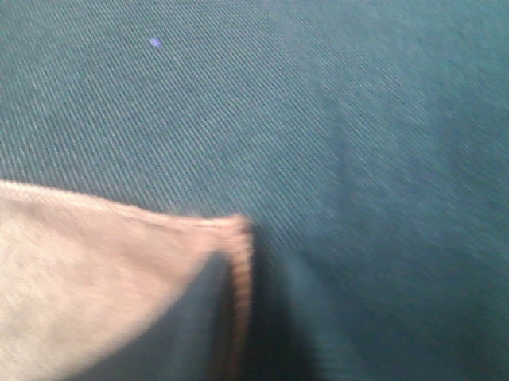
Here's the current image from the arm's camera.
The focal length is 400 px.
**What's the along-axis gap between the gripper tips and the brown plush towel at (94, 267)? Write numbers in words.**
two centimetres

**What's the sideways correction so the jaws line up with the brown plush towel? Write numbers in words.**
six centimetres to the left

